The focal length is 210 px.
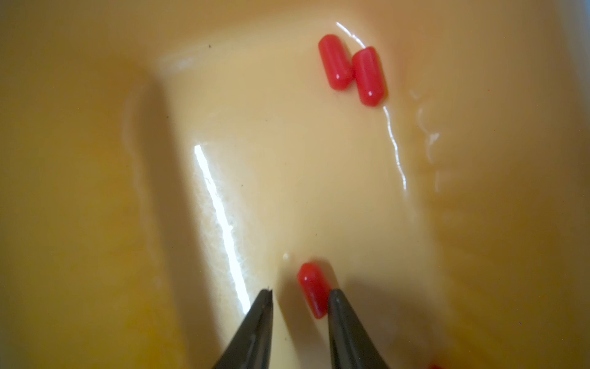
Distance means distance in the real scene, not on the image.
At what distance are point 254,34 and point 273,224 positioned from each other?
94mm

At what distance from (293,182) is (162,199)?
70mm

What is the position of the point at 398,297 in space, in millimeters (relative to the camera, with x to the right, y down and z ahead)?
(53, 55, 107)

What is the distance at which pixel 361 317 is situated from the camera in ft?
0.35

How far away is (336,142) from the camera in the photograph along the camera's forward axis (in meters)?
0.11

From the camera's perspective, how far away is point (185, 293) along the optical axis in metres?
0.11

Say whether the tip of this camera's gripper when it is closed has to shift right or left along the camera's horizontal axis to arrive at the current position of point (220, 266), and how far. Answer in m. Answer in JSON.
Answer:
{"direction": "left", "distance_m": 0.041}

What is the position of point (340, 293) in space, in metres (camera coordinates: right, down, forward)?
(0.019, 0.043, 0.088)

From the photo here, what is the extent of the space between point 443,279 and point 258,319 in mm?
92

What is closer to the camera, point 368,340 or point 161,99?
point 368,340

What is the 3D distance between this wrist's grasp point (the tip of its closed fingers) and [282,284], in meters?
0.01

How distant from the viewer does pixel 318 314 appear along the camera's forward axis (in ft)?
0.33

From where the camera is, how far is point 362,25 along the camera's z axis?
0.11 metres

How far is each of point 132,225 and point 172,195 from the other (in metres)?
0.02

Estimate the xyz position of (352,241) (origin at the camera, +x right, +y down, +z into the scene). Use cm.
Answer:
(3.0, 2.8, 10.8)

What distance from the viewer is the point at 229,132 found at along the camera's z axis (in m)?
0.11

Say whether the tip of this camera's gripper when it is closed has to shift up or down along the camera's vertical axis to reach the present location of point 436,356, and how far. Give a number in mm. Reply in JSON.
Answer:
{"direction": "down", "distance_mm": 32}

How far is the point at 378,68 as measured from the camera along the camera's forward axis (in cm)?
10.5

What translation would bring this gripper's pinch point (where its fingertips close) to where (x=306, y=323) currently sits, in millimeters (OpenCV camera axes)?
(5, 17, 12)

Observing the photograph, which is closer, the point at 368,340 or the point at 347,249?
the point at 368,340

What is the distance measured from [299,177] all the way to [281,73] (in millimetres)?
52

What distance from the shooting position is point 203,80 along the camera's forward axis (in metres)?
0.11

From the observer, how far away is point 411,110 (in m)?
0.11
